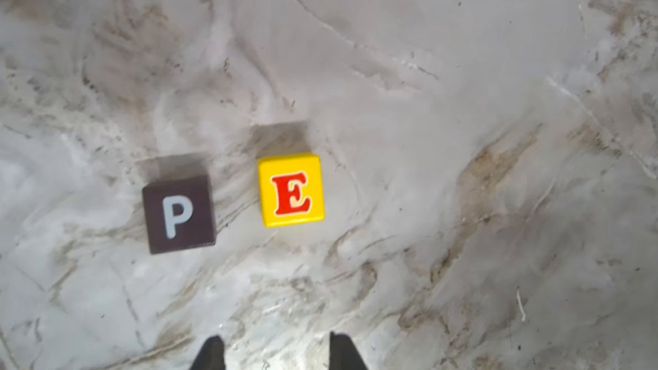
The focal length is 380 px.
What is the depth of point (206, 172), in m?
0.189
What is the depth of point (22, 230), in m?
0.181
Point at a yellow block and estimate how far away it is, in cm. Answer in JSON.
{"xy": [290, 177], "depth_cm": 17.4}
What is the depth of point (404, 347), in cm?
20.5
